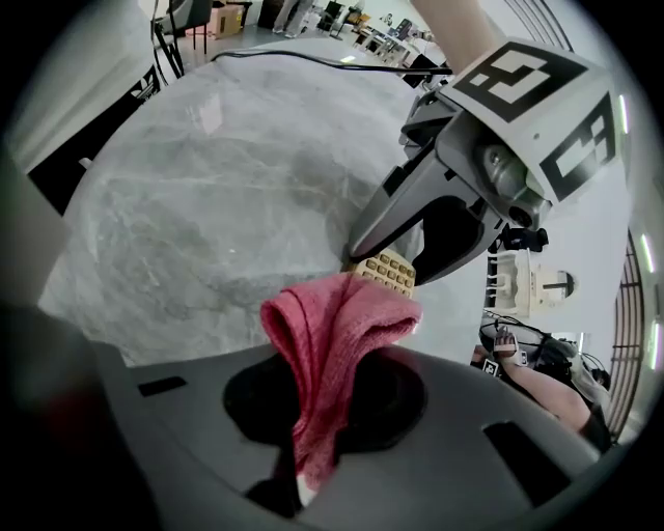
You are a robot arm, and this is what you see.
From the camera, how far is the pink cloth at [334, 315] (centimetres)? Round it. Around 8 centimetres.
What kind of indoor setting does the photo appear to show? It shows an indoor workspace with tables, equipment and people in the background.
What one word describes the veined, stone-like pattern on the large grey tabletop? Marbled
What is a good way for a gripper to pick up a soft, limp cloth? Pinch a fold and lift
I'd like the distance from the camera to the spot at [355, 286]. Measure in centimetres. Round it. Around 11 centimetres.
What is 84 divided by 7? It is 12
